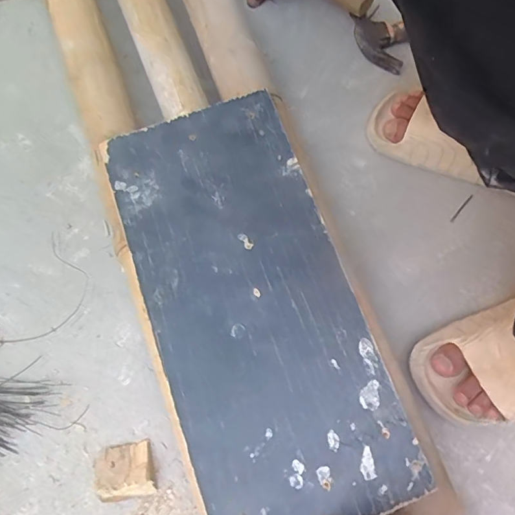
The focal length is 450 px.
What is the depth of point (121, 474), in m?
0.474
